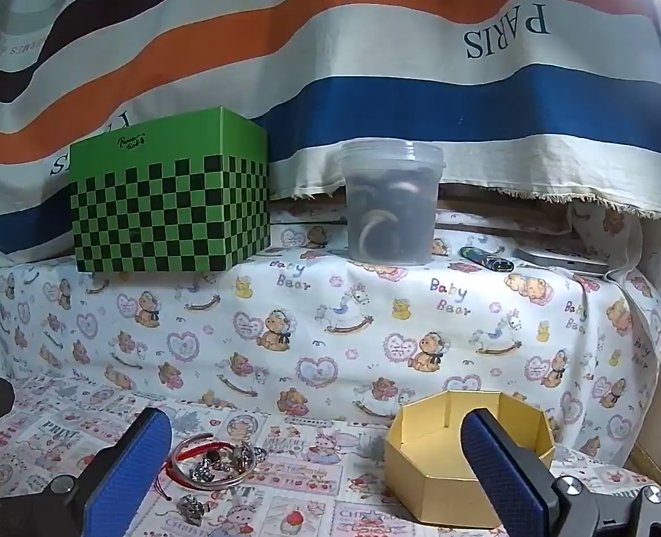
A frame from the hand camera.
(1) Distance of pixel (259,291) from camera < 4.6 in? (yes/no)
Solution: No.
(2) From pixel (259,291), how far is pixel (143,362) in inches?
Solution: 6.2 in.
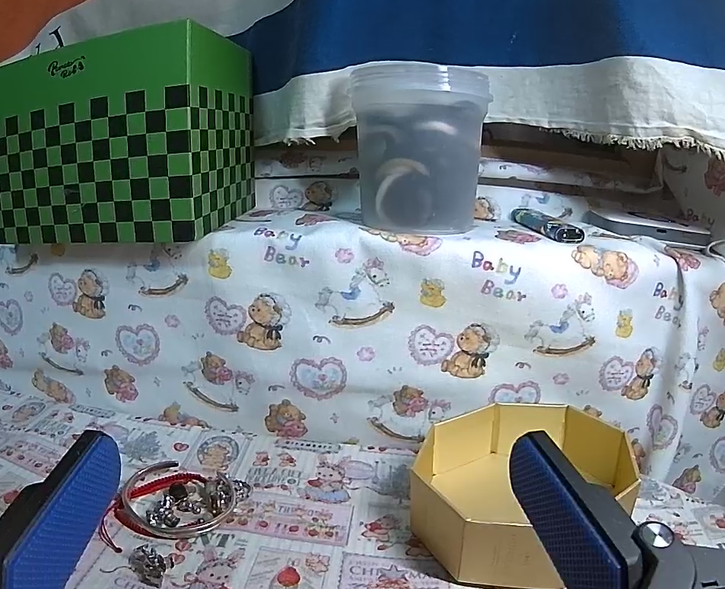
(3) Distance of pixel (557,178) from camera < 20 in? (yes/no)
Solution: Yes.
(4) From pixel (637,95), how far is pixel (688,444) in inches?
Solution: 10.5 in.
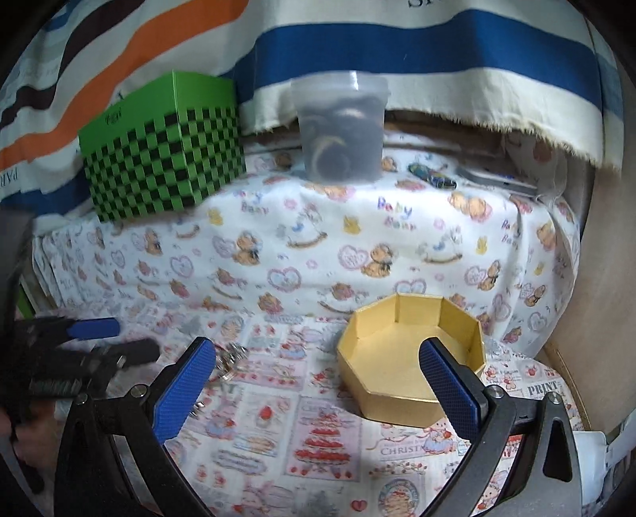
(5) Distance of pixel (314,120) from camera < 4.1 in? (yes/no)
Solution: No.
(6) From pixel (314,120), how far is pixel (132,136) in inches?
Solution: 6.9 in.
